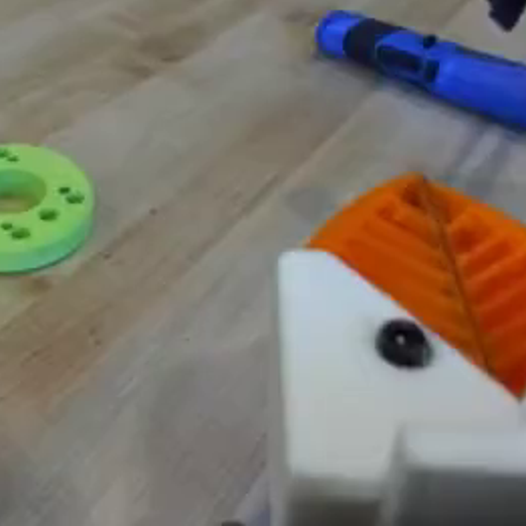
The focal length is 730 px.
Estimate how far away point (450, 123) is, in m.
0.551
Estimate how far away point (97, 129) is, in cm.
47.7
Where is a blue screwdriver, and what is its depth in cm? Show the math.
Position in the image: (448, 69)
Opposite edges: (436, 99), (454, 44)
Apparent size = sqrt((454 - 436)^2 + (99 - 44)^2) = 58 px
True size ≈ 4.4 cm
Depth = focal length * true size / apparent size = 730 * 4.4 / 58 = 55.4 cm
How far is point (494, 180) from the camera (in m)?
0.498
